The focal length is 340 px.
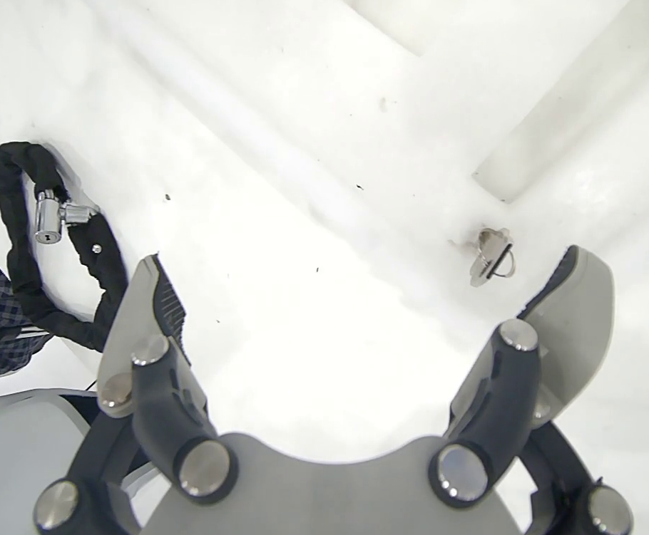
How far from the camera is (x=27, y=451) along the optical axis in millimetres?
426

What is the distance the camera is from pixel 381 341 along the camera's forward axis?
22.7 centimetres

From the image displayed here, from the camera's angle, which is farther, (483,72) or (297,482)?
(483,72)

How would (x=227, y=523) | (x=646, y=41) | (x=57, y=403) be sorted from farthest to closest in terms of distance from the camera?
(x=57, y=403) > (x=646, y=41) > (x=227, y=523)

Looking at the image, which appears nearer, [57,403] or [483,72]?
[483,72]

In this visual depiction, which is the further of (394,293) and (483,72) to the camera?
(394,293)

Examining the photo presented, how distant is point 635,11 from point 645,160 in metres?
0.05

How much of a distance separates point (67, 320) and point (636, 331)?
488 mm

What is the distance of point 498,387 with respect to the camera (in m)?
0.07

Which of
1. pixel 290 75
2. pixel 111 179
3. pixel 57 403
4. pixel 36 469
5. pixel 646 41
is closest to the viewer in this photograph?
pixel 646 41

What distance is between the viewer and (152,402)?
7.7cm

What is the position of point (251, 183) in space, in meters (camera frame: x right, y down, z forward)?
(-0.050, -0.056, 0.226)

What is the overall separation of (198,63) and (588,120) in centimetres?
18.4

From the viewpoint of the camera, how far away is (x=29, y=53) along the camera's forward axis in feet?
0.91

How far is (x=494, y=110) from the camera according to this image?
0.13 meters

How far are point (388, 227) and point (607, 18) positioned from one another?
11.7cm

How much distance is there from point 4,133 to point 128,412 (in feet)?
1.36

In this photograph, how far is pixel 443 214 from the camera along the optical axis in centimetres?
15.0

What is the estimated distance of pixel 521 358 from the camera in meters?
0.08

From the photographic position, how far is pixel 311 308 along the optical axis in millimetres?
243

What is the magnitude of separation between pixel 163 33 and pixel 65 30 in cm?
15.4

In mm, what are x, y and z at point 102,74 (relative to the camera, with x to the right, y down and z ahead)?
(-172, -147, 249)

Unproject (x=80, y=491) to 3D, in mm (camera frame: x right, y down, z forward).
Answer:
(-50, 46, 73)
